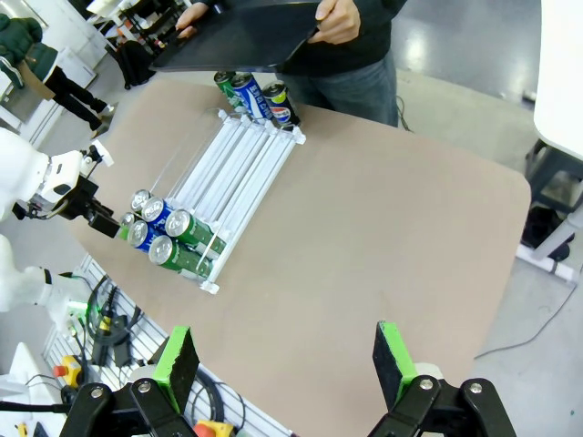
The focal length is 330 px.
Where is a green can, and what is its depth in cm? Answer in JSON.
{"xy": [167, 254], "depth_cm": 52.6}
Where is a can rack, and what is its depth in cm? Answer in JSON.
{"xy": [223, 182], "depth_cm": 72.0}
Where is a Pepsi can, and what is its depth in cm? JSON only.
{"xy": [276, 93], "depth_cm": 62.6}
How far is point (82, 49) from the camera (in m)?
3.165
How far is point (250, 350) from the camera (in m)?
0.566
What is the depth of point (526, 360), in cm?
105.0
